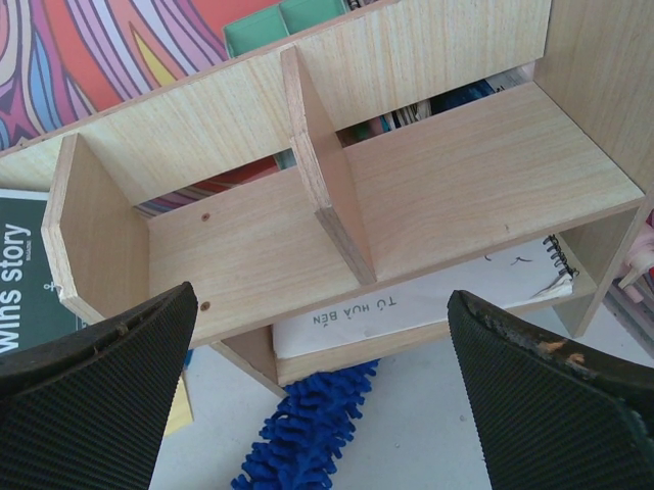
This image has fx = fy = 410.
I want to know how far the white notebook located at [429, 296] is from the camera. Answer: 38.4cm
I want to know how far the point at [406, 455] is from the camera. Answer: 43.9cm
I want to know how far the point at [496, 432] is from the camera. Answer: 10.9cm
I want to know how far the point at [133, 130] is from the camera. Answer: 30.5cm
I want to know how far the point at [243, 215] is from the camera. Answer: 35.6cm
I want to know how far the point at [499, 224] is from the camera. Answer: 28.0cm
